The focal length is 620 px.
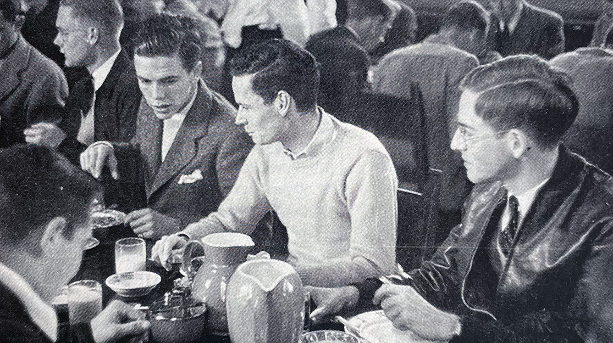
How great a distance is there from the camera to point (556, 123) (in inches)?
60.2

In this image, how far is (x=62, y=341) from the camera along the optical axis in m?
1.32

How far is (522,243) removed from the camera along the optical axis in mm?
1557

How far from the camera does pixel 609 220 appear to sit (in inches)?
60.5

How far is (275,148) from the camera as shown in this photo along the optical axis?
5.26 feet

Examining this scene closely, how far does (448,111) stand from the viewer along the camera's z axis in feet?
5.18

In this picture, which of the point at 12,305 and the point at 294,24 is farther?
the point at 294,24

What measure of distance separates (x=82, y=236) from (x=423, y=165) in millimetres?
877

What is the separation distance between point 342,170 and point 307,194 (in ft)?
0.37

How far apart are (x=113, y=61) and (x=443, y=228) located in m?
0.97

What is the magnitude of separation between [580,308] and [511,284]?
0.59 ft

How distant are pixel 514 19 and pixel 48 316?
133 centimetres

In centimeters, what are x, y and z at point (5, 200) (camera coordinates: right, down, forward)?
(-74, 7, 151)

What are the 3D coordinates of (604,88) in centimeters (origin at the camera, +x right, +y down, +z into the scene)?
(74, -21, 157)

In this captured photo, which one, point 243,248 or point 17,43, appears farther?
point 17,43

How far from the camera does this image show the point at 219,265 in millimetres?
1338

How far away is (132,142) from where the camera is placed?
168cm

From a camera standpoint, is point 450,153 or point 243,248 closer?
point 243,248

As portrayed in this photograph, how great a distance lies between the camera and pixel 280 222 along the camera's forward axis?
164cm

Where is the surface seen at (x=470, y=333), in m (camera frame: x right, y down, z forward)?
(0.40, 0.40, 1.53)

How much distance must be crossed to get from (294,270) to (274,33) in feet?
2.10
